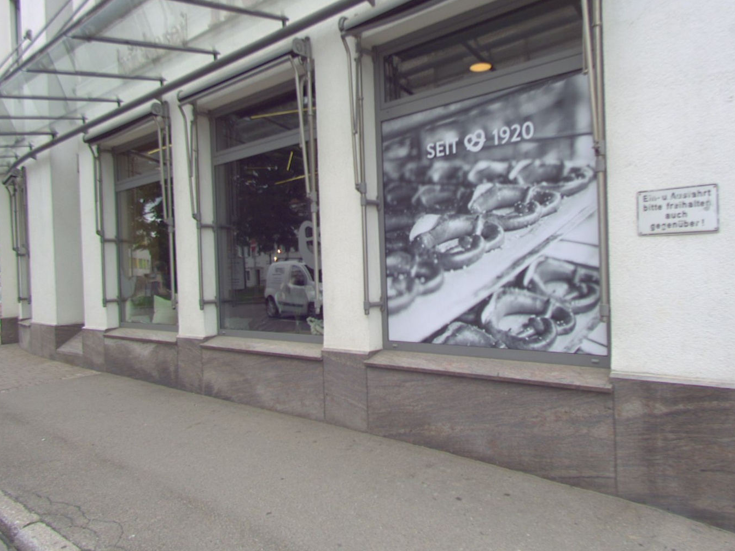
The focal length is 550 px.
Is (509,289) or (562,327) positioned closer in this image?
(562,327)

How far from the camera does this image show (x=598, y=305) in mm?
3282

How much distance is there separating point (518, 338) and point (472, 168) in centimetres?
119

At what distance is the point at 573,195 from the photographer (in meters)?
3.36

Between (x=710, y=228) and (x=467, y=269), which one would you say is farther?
(x=467, y=269)

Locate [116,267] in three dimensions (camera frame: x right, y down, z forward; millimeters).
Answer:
(-3403, -102, 7490)

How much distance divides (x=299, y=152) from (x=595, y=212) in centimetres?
239

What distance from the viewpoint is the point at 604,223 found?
119 inches

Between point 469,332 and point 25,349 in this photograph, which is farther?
point 25,349

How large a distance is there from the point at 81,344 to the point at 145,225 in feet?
7.14

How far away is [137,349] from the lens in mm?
6700

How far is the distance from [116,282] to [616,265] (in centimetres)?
661

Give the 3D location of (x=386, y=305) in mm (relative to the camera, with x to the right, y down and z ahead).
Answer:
(155, 237, 4365)

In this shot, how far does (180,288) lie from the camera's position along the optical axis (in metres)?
6.13

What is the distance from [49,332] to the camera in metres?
8.66

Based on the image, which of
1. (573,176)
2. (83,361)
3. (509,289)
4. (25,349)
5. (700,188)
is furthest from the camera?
(25,349)

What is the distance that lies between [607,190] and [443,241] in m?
1.20

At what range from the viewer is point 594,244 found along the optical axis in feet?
10.8

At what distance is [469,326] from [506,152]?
1199 mm

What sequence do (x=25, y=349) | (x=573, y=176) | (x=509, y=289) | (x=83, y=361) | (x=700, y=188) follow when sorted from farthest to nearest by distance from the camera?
(x=25, y=349), (x=83, y=361), (x=509, y=289), (x=573, y=176), (x=700, y=188)

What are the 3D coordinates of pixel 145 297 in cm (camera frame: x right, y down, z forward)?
(-283, 27, 705)

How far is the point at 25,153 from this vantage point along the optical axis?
877cm

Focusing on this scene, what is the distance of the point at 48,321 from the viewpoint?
28.6 feet
